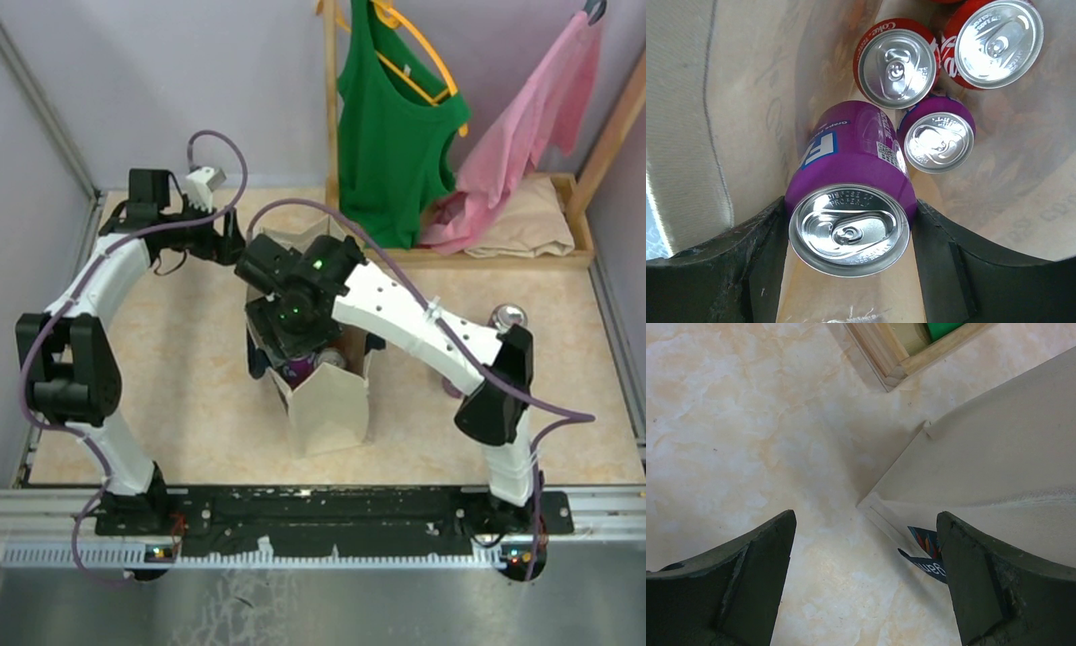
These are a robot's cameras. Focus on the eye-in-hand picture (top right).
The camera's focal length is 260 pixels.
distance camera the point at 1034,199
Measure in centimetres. Looking through the camera, the point at 1034,199 is about 17.9 centimetres away.
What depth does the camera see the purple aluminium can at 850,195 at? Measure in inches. Relative to the camera, the purple aluminium can at 850,195 sits at a depth of 4.2 inches.
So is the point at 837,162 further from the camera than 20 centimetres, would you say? no
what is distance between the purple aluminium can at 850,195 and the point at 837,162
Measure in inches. Going straight from the purple aluminium can at 850,195 to the point at 837,162 covers 0.6 inches.
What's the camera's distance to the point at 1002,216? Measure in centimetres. In this image, the depth of the point at 1002,216 is roughly 19.4 centimetres.
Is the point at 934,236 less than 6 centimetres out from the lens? no
